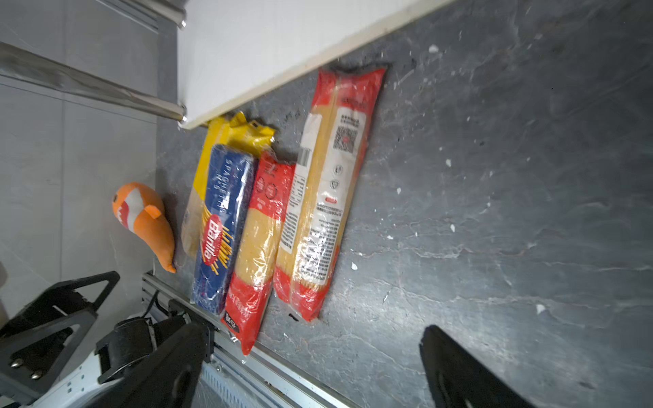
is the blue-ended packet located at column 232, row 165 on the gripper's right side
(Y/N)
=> N
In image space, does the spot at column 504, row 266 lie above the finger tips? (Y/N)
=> Y
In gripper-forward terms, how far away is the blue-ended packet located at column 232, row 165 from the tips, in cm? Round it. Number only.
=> 26
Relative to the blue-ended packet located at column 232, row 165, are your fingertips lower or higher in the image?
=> lower
